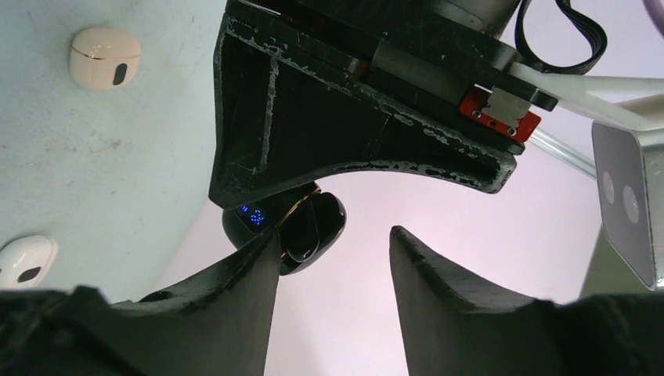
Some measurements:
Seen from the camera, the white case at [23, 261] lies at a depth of 26.8 cm.
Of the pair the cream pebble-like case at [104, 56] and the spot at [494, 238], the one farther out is the spot at [494, 238].
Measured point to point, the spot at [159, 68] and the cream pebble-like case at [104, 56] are 11.2 cm apart.
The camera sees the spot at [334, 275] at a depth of 77.9 cm.
